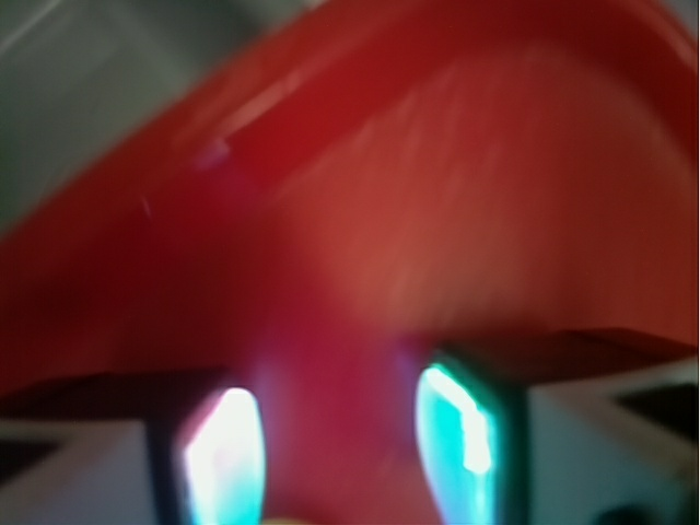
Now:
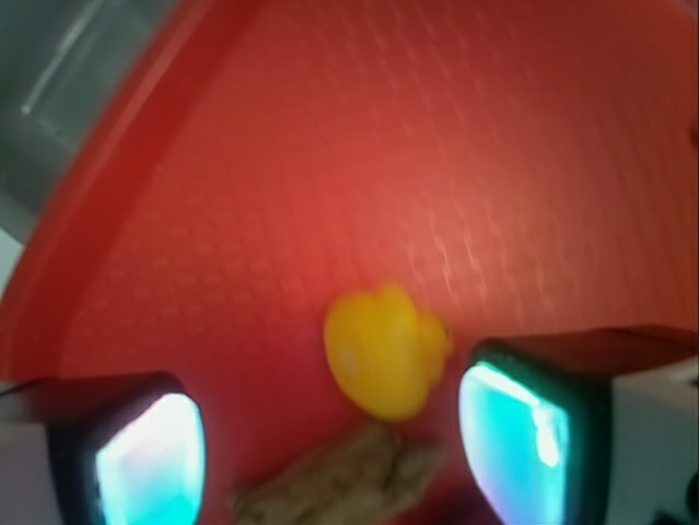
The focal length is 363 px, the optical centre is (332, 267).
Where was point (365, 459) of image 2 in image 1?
out of view
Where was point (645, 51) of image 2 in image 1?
out of view
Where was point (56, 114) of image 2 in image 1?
out of view
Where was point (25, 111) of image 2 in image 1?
out of view
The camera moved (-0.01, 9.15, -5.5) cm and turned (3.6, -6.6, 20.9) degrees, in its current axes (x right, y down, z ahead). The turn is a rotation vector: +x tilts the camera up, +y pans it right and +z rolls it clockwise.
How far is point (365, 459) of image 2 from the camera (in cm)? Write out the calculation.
Same point in image 1: out of view, so can't triangulate
Estimated depth ~ 9.2 cm
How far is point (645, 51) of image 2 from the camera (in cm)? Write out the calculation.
Same point in image 1: out of view, so can't triangulate
Estimated depth ~ 10.7 cm
